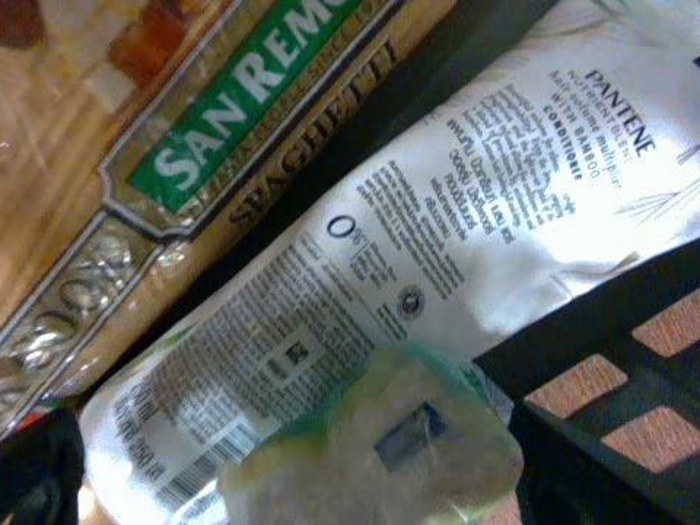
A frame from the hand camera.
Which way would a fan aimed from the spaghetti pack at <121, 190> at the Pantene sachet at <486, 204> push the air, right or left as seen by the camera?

Right.

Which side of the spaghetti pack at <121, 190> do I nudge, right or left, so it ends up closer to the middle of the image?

Left.

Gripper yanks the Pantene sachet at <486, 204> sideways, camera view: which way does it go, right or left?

Left.

